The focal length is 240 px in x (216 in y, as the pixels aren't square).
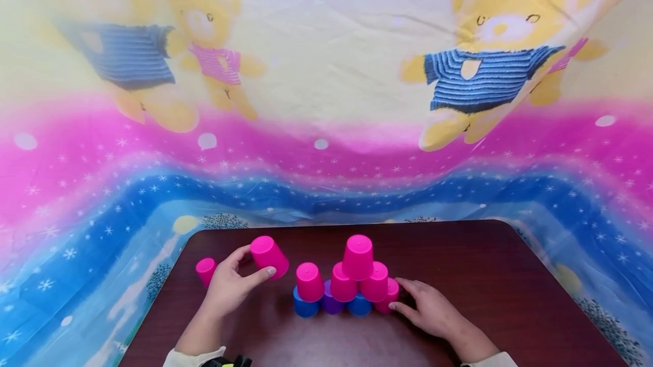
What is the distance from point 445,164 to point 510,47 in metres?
0.253

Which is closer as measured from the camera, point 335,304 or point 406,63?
point 406,63

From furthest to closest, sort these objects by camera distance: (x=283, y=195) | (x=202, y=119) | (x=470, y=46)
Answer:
(x=283, y=195), (x=202, y=119), (x=470, y=46)

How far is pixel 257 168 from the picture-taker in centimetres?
59.5

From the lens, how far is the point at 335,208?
0.651 m

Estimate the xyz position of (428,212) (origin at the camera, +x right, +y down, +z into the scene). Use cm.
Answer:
(32.7, 10.1, 74.3)

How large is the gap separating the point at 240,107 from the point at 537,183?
0.779 m

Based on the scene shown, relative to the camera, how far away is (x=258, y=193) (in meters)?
0.642

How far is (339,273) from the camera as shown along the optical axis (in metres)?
0.463

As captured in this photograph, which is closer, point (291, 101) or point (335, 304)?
point (291, 101)

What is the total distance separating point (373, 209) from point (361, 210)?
0.033 metres

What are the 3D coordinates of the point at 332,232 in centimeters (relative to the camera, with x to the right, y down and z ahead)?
(3.2, 18.5, 81.3)

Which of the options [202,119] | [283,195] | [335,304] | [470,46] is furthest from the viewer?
[283,195]

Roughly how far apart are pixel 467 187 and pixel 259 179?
0.573 meters

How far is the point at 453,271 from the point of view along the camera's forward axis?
0.641 metres

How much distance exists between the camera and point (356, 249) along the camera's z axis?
40.0 cm

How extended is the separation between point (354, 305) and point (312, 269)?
170mm

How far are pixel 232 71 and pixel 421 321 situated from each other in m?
0.607

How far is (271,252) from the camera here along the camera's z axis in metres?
0.434

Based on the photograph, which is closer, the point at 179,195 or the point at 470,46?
the point at 470,46

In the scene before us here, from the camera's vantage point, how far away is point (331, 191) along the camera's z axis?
586mm

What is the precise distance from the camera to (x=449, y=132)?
443 mm

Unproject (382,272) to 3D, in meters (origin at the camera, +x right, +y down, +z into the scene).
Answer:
(0.111, 0.185, 0.445)
